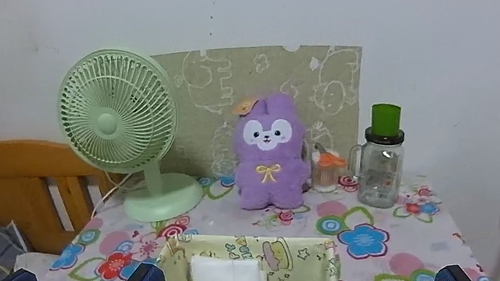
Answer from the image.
- Placing a thin print of this photo face down on a lightbox and looking down through the paper, which side would the green lid appear on: left or right?
- Left.
- Sweeping your gaze up the frame from its lower edge, which would you notice first, the green lid or the purple plush toy?
- The purple plush toy.
- Cropping away the upper part of the picture bit by bit, which of the green lid or the purple plush toy is the last to remain?
- The purple plush toy.
- If this camera image were flipped horizontally twice, which side of the green desk fan would the purple plush toy be on: right or left?
- Right.
- Does a leftward nudge carry the green lid away from the centre or toward the centre of the image?
- Toward the centre.
- If this photo is mirrored horizontally, which side of the green desk fan will the purple plush toy be on, left or right?
- Left.
